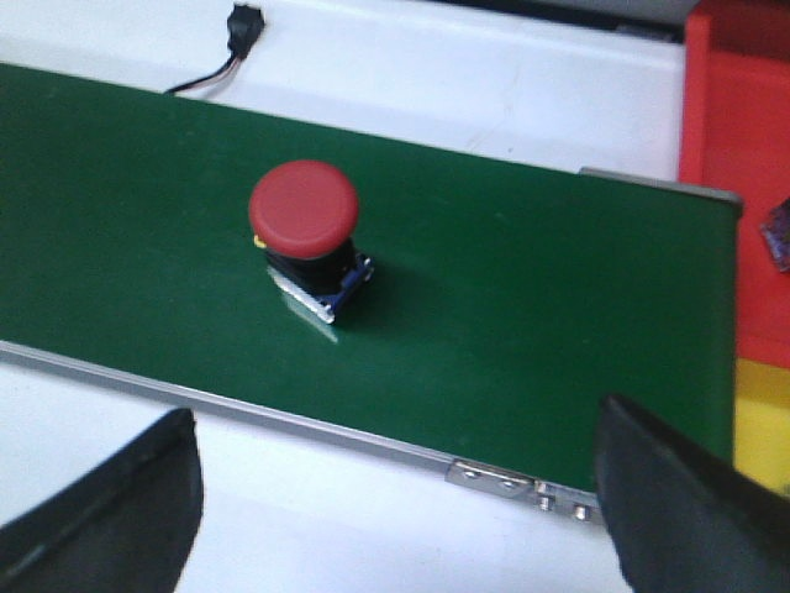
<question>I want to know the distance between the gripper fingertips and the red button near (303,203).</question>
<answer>approximately 11.3 centimeters</answer>
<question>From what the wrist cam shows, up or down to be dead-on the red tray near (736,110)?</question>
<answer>up</answer>
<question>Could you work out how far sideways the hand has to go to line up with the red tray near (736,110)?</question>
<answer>right: 21.6 centimeters</answer>
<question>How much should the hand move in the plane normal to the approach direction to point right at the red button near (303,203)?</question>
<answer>left: 3.2 centimeters, then up: 2.4 centimeters</answer>
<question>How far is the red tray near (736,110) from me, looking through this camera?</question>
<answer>approximately 38.4 centimeters</answer>
